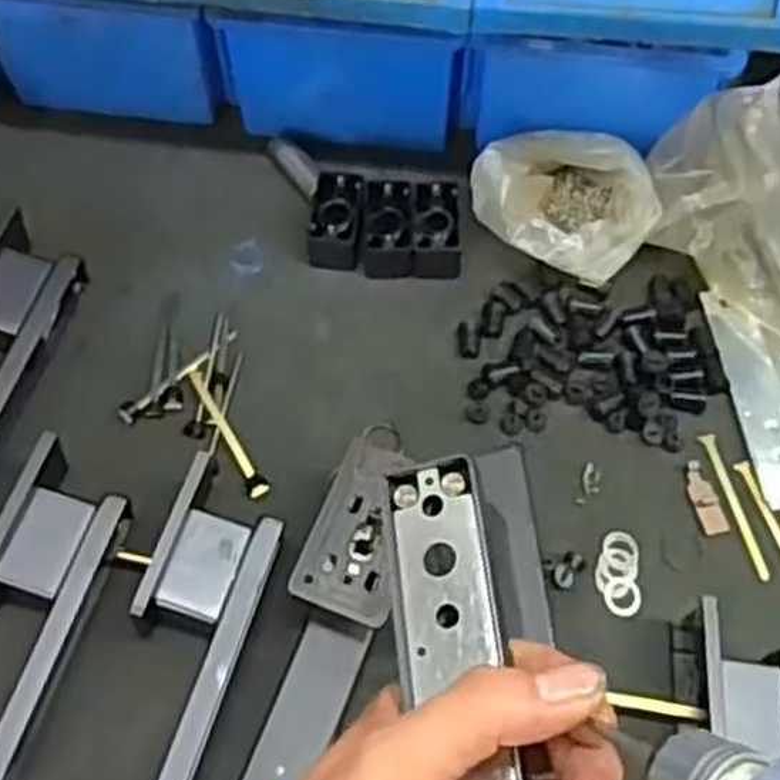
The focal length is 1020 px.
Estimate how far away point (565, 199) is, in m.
0.584
